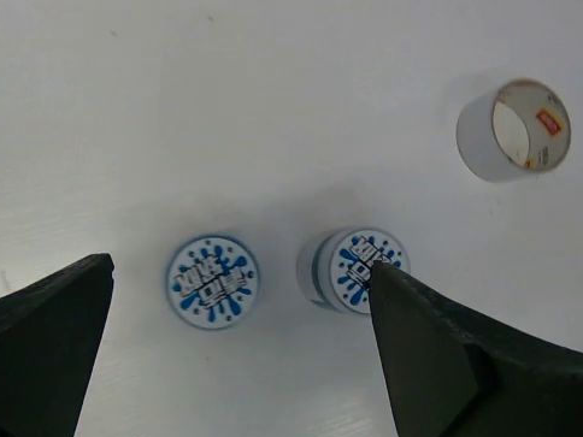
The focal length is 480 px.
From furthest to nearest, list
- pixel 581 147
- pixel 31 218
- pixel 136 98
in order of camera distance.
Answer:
1. pixel 581 147
2. pixel 136 98
3. pixel 31 218

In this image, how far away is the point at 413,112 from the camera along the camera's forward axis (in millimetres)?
440

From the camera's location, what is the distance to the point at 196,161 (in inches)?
14.90

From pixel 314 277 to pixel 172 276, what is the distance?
0.11 metres

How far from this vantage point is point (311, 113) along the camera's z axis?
411 mm

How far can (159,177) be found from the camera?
36.9cm

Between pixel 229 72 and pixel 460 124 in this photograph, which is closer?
pixel 229 72

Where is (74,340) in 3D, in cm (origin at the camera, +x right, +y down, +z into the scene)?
(-5.6, 3.1, 11.7)

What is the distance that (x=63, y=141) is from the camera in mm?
351

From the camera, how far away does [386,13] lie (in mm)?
444

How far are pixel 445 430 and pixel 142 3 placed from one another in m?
0.39

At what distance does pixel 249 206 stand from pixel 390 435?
0.22 meters

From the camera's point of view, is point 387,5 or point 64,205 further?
point 387,5

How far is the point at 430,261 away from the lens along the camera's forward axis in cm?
42.8

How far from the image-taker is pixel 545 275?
0.46 m

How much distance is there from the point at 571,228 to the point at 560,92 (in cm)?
13.7

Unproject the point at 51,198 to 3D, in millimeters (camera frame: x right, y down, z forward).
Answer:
(-182, -15, 344)
